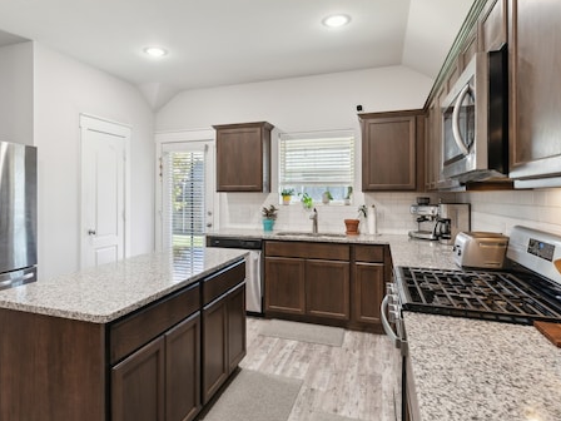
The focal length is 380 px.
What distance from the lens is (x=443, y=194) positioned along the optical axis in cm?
417

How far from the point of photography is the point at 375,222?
4.29 meters

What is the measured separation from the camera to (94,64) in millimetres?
3839

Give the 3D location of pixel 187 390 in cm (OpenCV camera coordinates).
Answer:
(-51, 96, 204)

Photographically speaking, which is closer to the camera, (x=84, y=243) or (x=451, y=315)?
(x=451, y=315)

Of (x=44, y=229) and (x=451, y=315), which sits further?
(x=44, y=229)

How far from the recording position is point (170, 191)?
5.05 meters

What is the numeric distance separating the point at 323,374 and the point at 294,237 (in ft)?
4.66

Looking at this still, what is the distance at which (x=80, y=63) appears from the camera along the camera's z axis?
3730mm

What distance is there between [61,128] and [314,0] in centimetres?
265

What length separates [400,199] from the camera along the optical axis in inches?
170

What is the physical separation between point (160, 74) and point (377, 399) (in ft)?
12.7

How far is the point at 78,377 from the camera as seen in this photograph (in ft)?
4.69

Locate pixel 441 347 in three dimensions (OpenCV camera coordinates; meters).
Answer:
(0.46, 0.40, 1.19)

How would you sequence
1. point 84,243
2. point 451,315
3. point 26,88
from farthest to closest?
point 84,243
point 26,88
point 451,315

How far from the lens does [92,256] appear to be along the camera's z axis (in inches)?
156

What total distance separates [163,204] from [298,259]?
7.17ft

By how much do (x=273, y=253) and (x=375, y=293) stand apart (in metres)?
1.06

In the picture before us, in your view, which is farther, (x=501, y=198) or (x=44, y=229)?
(x=44, y=229)

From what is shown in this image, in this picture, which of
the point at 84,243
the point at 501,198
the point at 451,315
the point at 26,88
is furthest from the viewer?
the point at 84,243

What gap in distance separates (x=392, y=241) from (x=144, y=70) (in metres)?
3.25

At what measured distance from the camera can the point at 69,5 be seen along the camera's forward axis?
8.56 feet

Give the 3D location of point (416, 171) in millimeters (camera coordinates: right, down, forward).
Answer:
(1356, -410, 3987)
